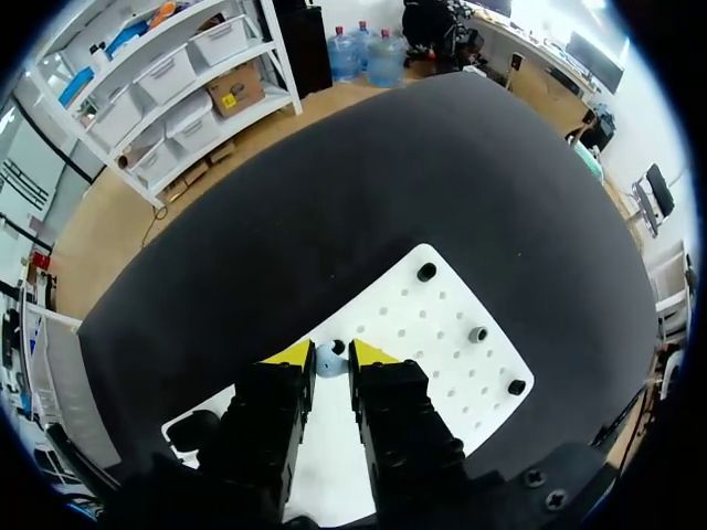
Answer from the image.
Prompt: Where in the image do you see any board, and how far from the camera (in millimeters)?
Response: <443, 331>, 144 millimetres

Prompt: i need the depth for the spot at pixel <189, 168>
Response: Roughly 1226 millimetres

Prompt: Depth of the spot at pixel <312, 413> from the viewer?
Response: Roughly 134 millimetres

